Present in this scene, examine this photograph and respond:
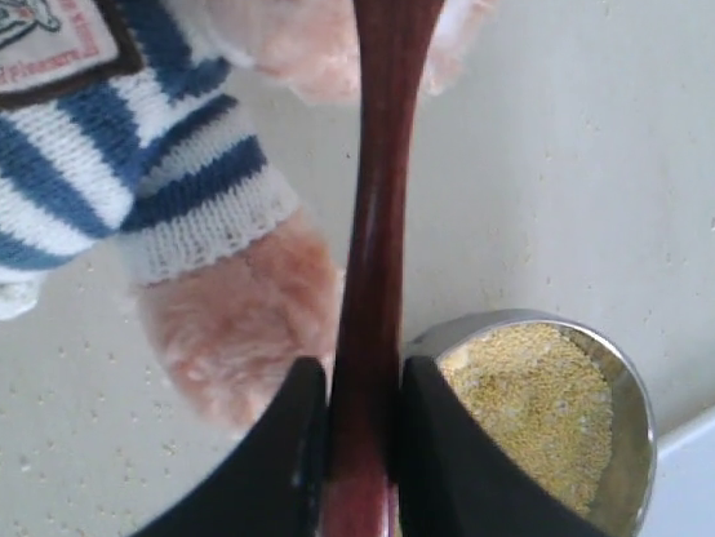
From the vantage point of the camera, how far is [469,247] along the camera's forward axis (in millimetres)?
300

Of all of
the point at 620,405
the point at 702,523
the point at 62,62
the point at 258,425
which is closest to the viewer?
the point at 258,425

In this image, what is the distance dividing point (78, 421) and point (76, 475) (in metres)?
0.022

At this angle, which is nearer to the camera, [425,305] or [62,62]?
[62,62]

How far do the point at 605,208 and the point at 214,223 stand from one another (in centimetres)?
24.2

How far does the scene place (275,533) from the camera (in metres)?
0.067

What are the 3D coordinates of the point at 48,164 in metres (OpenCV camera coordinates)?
(-0.059, -0.020, 0.123)

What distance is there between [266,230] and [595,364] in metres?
0.186

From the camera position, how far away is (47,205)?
0.130 m

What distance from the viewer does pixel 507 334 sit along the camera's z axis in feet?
0.873

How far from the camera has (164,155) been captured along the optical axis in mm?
141

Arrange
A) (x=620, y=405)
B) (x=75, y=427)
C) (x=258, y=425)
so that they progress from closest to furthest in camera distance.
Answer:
(x=258, y=425) → (x=75, y=427) → (x=620, y=405)

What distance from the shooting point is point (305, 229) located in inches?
6.23

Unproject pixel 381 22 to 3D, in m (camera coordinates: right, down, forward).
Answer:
(0.004, -0.040, 0.101)

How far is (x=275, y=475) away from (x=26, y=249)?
87mm

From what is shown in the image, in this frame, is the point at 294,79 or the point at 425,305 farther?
the point at 425,305

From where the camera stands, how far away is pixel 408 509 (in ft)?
0.329

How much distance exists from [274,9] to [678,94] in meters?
0.280

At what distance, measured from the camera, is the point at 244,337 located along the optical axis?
13.8 cm

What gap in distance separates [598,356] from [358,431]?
198 millimetres

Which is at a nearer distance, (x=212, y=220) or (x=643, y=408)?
(x=212, y=220)

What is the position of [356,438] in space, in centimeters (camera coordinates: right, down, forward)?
(0.0, 2.8, 10.8)

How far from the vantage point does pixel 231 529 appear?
67 millimetres
